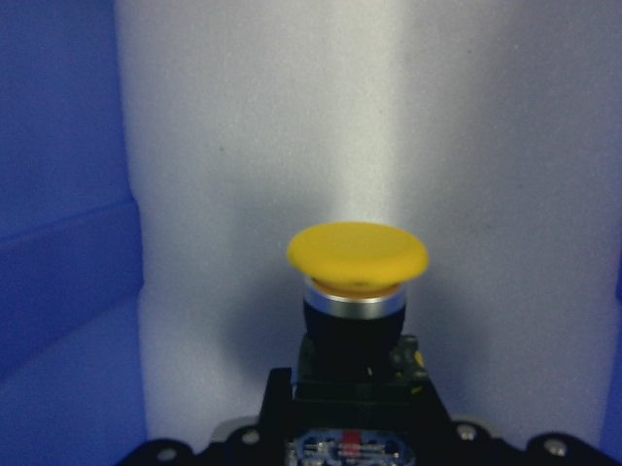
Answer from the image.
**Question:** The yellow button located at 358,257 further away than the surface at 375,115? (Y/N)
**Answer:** N

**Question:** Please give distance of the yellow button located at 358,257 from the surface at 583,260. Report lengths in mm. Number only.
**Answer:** 87

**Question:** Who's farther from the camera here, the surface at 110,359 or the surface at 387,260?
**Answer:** surface at 110,359

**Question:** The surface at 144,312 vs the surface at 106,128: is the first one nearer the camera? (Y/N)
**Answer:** N

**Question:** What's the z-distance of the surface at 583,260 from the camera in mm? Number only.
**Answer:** 158

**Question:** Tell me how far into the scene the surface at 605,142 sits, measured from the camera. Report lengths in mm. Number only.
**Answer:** 150

